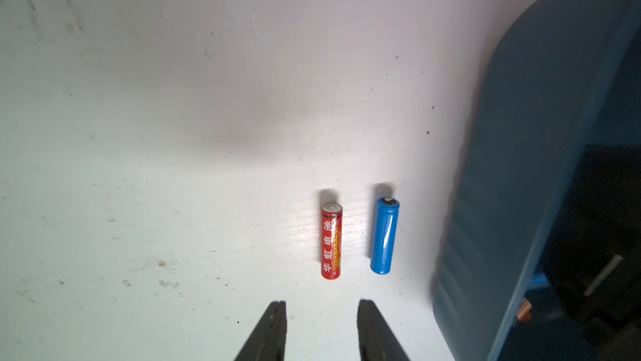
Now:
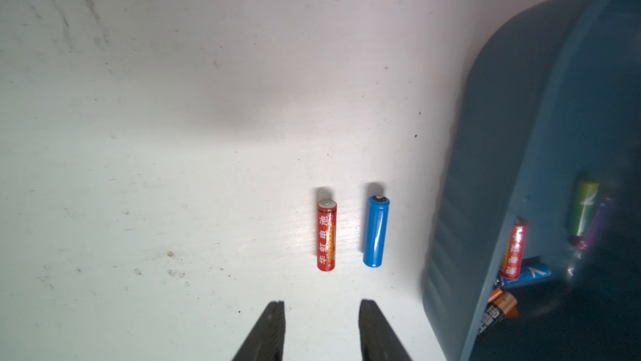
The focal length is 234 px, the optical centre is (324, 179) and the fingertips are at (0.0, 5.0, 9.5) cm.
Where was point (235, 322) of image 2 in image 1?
[234, 333]
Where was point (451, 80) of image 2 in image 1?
[468, 71]
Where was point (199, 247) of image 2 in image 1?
[193, 255]
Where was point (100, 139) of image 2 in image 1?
[79, 138]
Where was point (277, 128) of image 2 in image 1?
[277, 125]
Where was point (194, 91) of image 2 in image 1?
[183, 85]
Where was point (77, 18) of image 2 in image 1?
[44, 1]
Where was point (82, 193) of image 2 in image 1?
[61, 199]
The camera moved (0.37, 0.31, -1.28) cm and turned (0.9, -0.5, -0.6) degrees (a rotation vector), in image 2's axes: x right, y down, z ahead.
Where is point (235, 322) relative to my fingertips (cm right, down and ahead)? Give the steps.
Match in image 1: (234, 333)
Lens distortion: small
Corrected for the turn = (234, 333) rotated by (-0.9, 0.5, 0.6) degrees = (234, 337)
Shift in y = 337 - 322 = 15 px
Pixels from centre = 337 - 179 = 158 px
Depth = (focal length * move down - pixels from centre * move ahead) / shift = (234 * 0.31 - 158 * (-1.28)) / 15 = (72.54 - (-202.24)) / 15 = 274.78 / 15 = 18.3 cm
Right of the camera ≈ -7.0 cm
Down from the camera ≈ 10.5 cm
From the fingertips = (right, down, depth) - fingertips = (-7.0, 10.5, 18.3) - (0.0, 5.0, 9.5) = (-7.0, 5.5, 8.8) cm
Between the fingers? no
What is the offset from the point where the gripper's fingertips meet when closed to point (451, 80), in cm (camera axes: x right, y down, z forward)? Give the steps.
Match in image 1: (468, 71)
Lens distortion: small
Corrected for the turn = (468, 71) rotated by (-0.9, 0.5, 0.6) degrees = (471, 76)
Shift in x = 471 - 451 = 20 px
Pixels from centre = 471 - 324 = 147 px
Depth = (focal length * move right - pixels from centre * move ahead) / shift = (234 * 0.37 - 147 * (-1.28)) / 20 = (86.58 - (-188.16)) / 20 = 274.74 / 20 = 13.7 cm
Right of the camera ≈ 7.4 cm
Down from the camera ≈ -5.5 cm
From the fingertips = (right, down, depth) - fingertips = (7.4, -5.5, 13.7) - (0.0, 5.0, 9.5) = (7.4, -10.5, 4.2) cm
Between the fingers? no
